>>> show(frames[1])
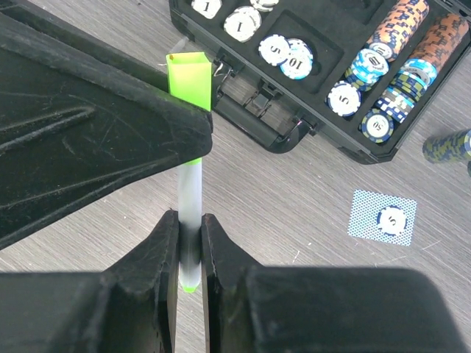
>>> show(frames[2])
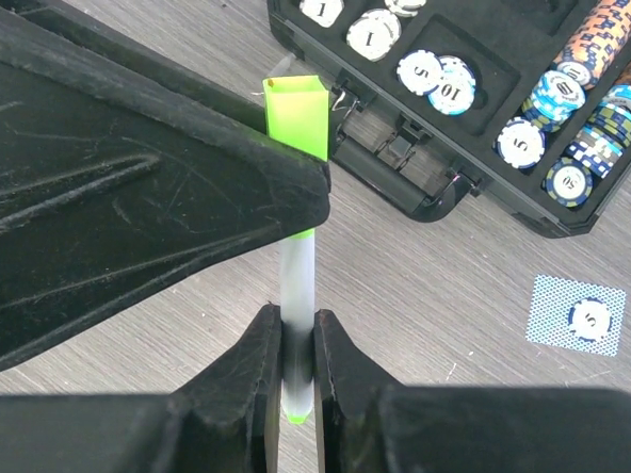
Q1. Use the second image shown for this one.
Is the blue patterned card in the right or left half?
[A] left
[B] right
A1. B

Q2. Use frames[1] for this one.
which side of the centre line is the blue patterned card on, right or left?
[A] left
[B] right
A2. B

